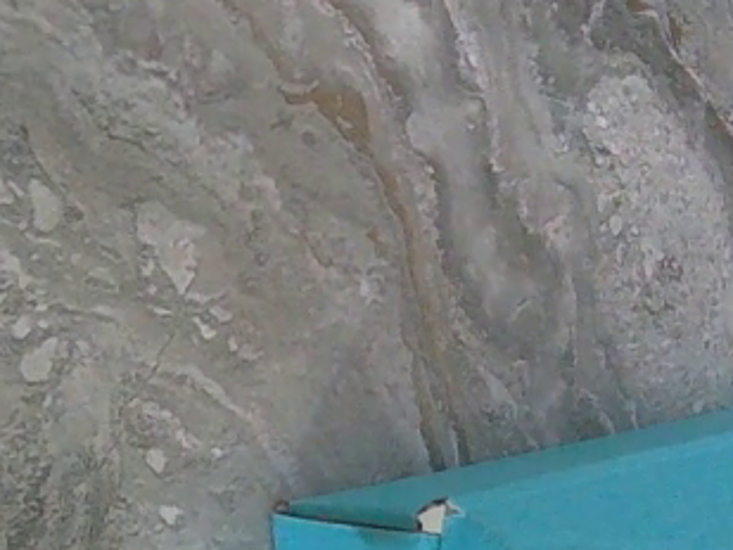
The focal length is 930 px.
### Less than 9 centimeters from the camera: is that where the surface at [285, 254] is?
No

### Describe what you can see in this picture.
A grey stone-like surface with pale patches and brownish veins fills most of the view. A turquoise object with straight edges sits at the lower right, and one of its corners is worn or torn.

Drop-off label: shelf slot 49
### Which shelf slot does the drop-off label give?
Slot 49

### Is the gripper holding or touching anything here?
No gripper fingers can be seen, so the photo doesn't show it holding or touching anything.

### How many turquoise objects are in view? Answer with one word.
One

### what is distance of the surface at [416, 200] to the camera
14.2 centimeters

